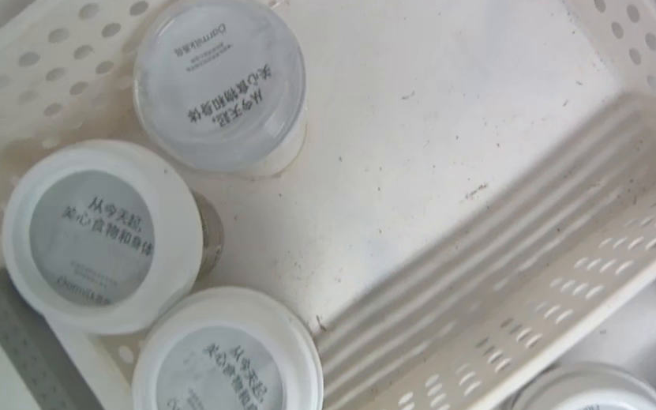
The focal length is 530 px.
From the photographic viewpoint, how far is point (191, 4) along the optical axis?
0.783ft

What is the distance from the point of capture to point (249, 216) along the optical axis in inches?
11.20

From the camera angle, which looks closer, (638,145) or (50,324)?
(50,324)

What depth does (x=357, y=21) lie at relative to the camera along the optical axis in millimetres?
286

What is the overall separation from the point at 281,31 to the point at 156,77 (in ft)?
0.18

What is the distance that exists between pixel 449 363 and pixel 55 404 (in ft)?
0.53

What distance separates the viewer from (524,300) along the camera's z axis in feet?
0.82

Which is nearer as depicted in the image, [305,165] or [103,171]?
[103,171]

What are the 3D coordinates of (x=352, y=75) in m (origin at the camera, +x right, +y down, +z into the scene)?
(0.014, -0.062, 0.284)

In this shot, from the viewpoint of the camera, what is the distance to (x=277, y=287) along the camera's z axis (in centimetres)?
27.9

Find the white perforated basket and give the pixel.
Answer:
(472,362)

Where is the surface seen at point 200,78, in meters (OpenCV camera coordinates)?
(-0.051, -0.048, 0.235)

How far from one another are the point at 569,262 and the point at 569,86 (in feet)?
0.28

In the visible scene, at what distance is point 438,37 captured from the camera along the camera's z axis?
0.918 ft

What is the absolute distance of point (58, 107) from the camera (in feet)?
0.87

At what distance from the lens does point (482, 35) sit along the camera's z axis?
0.28 m

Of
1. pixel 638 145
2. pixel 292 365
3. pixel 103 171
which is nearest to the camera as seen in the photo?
pixel 292 365

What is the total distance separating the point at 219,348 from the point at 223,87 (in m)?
0.10
